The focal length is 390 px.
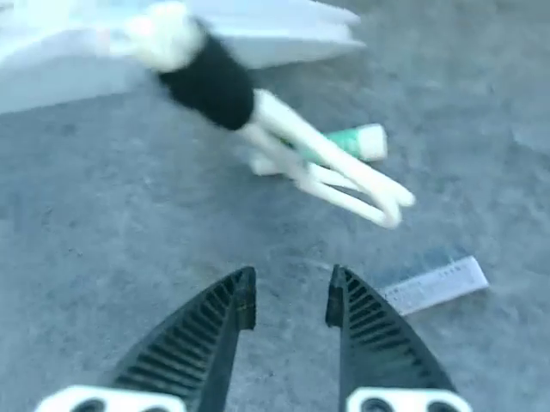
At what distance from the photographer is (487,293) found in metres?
0.198

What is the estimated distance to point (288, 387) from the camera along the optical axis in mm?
228

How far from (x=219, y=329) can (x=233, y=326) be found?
0.011 metres

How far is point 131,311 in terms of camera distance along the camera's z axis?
280 millimetres

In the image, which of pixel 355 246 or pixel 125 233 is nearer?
pixel 355 246

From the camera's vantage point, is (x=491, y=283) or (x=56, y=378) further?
(x=56, y=378)

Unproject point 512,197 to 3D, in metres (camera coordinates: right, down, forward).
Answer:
(0.118, -0.004, 0.202)

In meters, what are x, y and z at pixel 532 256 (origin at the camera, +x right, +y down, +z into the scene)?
(0.123, 0.025, 0.193)

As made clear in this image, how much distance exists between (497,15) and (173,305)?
0.889 feet

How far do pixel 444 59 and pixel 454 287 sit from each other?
0.132m

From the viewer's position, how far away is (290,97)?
264 mm

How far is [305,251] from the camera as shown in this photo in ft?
0.786

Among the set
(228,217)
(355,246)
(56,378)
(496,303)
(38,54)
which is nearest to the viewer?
(38,54)

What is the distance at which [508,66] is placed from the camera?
21.4cm

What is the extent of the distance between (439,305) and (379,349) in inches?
5.15

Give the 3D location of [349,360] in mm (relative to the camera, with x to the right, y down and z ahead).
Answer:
(14, 34, 87)

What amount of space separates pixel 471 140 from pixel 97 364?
0.291m

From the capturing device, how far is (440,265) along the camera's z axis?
0.685ft

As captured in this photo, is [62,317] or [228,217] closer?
[228,217]

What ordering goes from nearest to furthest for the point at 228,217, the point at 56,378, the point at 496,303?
the point at 496,303
the point at 228,217
the point at 56,378

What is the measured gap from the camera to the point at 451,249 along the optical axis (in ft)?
0.683

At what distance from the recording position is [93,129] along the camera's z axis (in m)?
0.326

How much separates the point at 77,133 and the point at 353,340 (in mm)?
321
